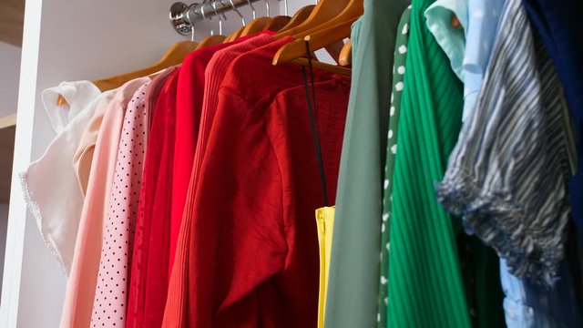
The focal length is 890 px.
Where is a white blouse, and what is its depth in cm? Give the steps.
Location: (60, 170)
Opposite edges: (66, 272), (71, 83)
Size in the image = √((71 − 66)² + (272 − 83)²) = 189 px
Physical size ≈ 28.7 cm
Distance = focal length × physical size ÷ size in the image = 890 × 28.7 ÷ 189 = 135.1 cm
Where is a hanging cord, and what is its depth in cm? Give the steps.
Location: (314, 123)
Opposite edges: (305, 41), (325, 205)
Size in the image = √((325 − 305)² + (205 − 41)²) = 165 px
Physical size ≈ 21.7 cm
Distance = focal length × physical size ÷ size in the image = 890 × 21.7 ÷ 165 = 117.0 cm
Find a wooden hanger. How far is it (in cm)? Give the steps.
Location: (144, 72)
Opposite edges: (58, 105), (197, 45)
Size in the image = √((197 − 58)² + (105 − 45)²) = 151 px
Physical size ≈ 26.3 cm
Distance = focal length × physical size ÷ size in the image = 890 × 26.3 ÷ 151 = 155.0 cm
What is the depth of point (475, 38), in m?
0.872
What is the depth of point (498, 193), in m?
0.814
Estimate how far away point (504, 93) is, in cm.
83.3
